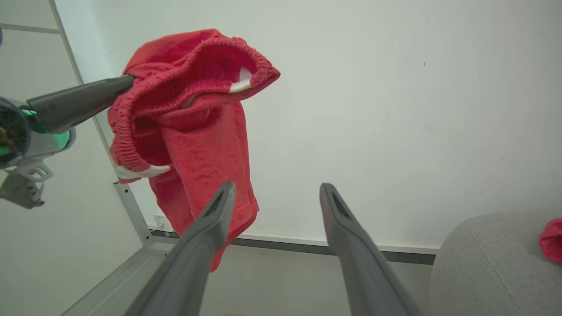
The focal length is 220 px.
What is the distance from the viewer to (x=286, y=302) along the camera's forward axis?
0.651 meters

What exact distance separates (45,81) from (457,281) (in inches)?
46.25

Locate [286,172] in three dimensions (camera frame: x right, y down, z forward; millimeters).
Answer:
(16, -8, 719)

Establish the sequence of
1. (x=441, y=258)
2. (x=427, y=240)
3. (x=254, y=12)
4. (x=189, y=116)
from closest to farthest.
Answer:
1. (x=189, y=116)
2. (x=441, y=258)
3. (x=254, y=12)
4. (x=427, y=240)

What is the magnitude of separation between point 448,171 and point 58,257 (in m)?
1.161

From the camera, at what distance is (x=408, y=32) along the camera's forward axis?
471mm

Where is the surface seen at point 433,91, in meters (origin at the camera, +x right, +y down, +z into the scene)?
(0.360, -0.196, 0.499)

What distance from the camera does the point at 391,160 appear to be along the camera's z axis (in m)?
0.595

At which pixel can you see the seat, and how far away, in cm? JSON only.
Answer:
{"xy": [491, 263], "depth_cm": 28.6}

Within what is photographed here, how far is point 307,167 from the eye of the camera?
0.687m

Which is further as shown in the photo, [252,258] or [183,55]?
[252,258]

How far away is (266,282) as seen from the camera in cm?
73.4

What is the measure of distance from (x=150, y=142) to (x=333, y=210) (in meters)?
0.158

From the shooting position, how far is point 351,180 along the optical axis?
656 mm

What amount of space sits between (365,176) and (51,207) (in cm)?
95.4

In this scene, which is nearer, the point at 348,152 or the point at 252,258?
the point at 348,152

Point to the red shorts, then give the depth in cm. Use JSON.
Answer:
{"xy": [197, 131], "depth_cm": 17.9}

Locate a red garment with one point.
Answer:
[552, 239]

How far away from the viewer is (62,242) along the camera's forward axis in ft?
2.119

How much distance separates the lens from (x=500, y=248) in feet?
0.968
